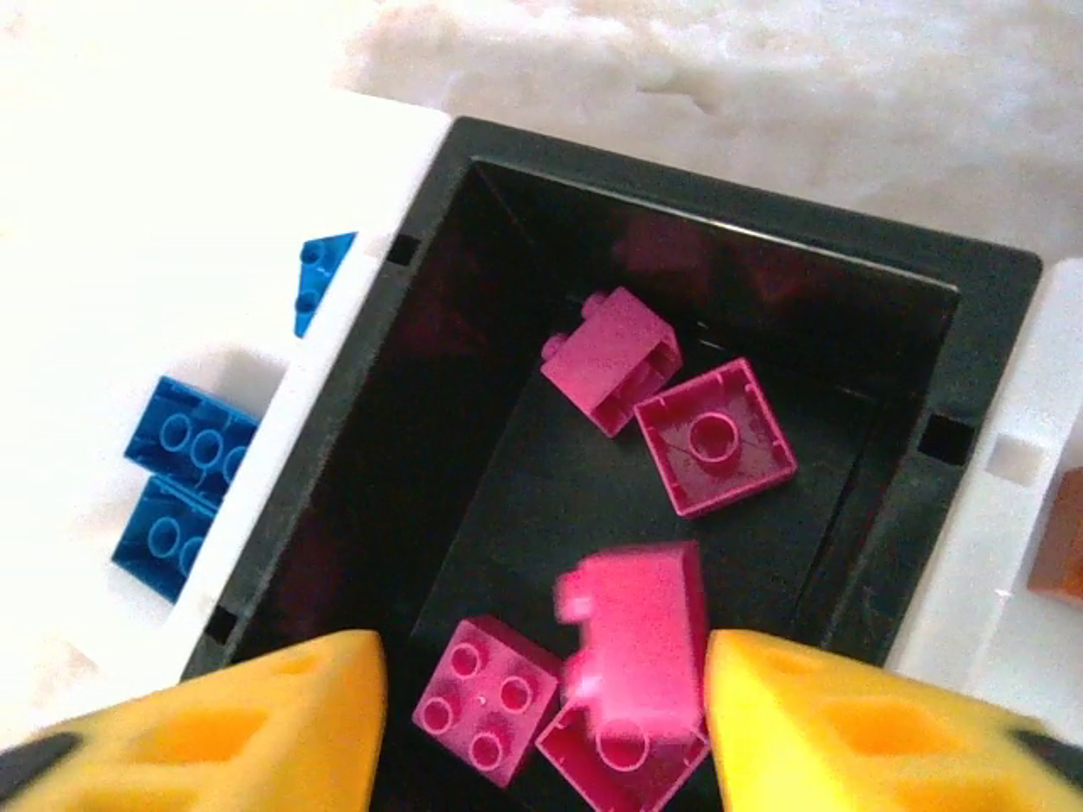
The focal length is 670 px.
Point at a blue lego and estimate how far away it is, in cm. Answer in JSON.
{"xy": [159, 545], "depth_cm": 22.2}
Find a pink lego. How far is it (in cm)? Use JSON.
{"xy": [486, 702], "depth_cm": 17.5}
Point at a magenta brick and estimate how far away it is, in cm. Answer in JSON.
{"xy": [621, 354], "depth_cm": 17.3}
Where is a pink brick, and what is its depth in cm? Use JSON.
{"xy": [637, 601], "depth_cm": 12.9}
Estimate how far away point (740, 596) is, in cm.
17.9
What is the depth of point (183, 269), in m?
0.278
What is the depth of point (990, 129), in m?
0.190
